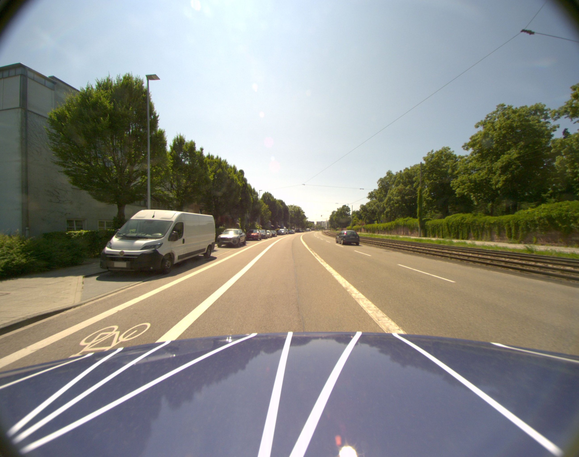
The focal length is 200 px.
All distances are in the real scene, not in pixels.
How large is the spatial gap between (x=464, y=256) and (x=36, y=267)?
19.0 meters

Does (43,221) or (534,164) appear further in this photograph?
(534,164)

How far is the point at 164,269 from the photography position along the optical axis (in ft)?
24.2

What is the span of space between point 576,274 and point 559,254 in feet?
17.5

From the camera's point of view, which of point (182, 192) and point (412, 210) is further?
point (412, 210)

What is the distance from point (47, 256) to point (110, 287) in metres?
3.48

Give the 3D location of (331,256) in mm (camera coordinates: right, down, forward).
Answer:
(2172, 1357, 10787)

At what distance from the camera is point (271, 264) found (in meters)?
9.56

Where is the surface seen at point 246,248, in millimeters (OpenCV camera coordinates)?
(-3819, 1556, 17458)

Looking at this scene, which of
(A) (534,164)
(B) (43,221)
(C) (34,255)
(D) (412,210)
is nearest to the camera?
(C) (34,255)

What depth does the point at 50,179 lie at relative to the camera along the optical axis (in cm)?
1294

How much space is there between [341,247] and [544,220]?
52.6ft

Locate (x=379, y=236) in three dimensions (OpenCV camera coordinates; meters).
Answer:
(14.13, 0.94, 32.27)

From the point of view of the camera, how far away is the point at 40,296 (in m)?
5.09

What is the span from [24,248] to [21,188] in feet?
28.9

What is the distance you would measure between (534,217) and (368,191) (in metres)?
54.6

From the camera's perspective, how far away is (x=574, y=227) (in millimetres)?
14195

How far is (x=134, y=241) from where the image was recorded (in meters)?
7.25

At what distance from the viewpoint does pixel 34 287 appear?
5.73 m

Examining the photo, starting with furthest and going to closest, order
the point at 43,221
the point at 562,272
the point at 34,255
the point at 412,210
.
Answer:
the point at 412,210
the point at 43,221
the point at 562,272
the point at 34,255

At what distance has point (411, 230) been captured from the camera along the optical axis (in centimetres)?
3742

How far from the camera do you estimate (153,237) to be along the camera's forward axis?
24.6 feet
